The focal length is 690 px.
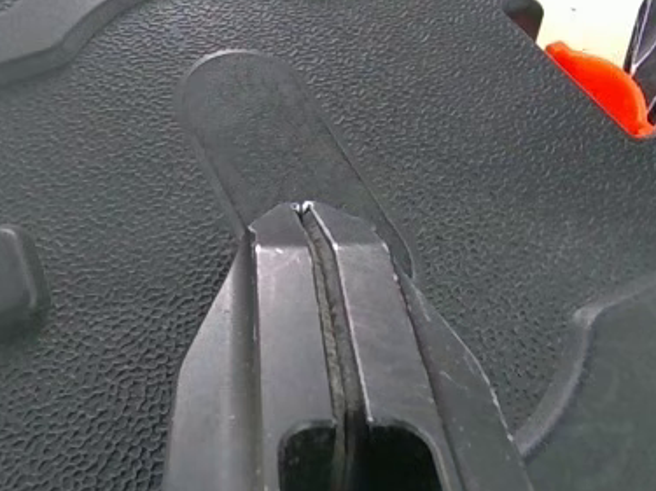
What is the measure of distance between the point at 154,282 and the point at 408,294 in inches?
1.91

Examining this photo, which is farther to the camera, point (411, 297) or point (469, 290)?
point (469, 290)

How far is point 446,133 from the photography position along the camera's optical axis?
127 millimetres

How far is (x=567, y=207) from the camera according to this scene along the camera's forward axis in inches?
4.80

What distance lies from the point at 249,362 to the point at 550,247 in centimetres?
6.9

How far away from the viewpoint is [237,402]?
61 mm

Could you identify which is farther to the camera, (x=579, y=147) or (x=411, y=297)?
(x=579, y=147)

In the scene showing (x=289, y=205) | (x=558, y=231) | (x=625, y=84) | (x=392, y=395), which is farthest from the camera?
(x=625, y=84)

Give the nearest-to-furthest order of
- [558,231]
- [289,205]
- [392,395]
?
1. [392,395]
2. [289,205]
3. [558,231]

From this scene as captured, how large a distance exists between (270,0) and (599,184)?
7.8 cm

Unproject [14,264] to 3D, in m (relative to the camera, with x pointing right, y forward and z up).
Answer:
(-0.051, 0.108, -0.003)

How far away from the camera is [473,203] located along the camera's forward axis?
120 millimetres

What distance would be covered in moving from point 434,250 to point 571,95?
0.158ft

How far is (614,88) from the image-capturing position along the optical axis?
0.15 m

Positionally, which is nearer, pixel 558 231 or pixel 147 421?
pixel 147 421

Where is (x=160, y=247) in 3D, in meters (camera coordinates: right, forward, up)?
(-0.027, 0.109, 0.000)

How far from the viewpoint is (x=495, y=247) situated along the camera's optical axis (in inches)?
4.56

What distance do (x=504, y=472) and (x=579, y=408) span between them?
4.6cm

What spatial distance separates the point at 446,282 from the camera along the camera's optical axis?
11.1 cm

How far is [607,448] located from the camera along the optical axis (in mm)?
99

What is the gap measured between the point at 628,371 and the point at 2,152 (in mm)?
110

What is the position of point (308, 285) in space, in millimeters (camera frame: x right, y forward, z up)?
(-2, 71, -4)

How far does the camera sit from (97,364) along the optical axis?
0.333 ft
